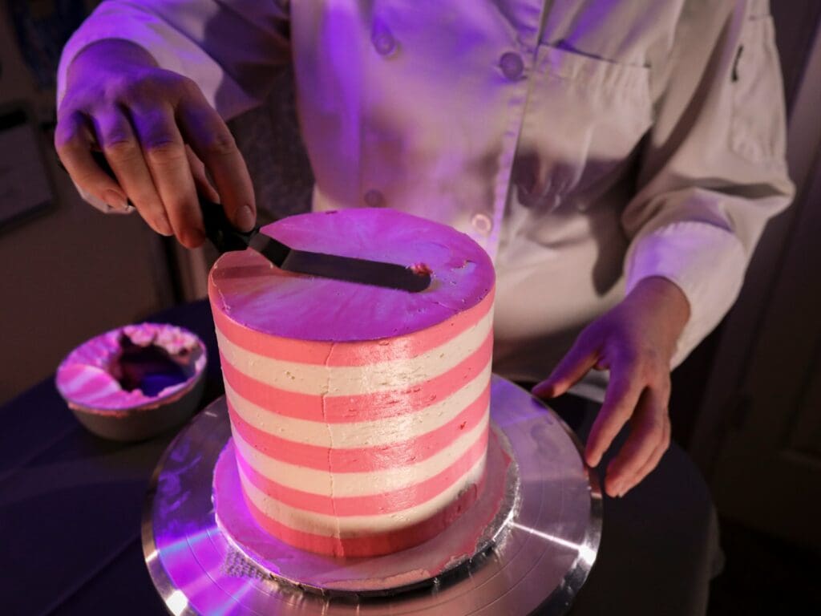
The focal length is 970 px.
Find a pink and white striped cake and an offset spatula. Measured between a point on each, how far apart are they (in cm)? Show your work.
Pink and white striped cake: at (356, 383), depth ≈ 53.0 cm
Offset spatula: at (300, 258), depth ≈ 57.9 cm
Offset across the image ≈ 8.0 cm
Depth offset = 57.9 - 53.0 = 4.9 cm
Straight-line distance = √(offset across the image² + depth offset²) = √(8.0² + 4.9²) = 9.4 cm
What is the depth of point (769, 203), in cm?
82.7
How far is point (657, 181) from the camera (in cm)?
80.3
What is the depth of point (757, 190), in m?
0.84
